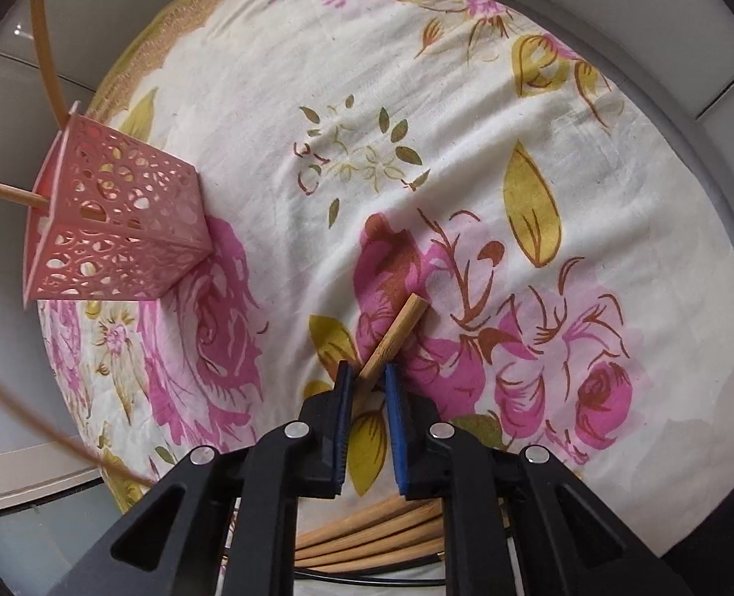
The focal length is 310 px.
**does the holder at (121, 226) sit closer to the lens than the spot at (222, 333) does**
yes

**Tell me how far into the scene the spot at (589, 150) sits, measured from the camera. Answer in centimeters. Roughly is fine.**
10 cm

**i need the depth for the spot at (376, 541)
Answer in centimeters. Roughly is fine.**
12 cm

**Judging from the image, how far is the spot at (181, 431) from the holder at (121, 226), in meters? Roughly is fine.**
0.14 m

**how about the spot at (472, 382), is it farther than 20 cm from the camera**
no

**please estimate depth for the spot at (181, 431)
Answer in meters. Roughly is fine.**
0.17 m

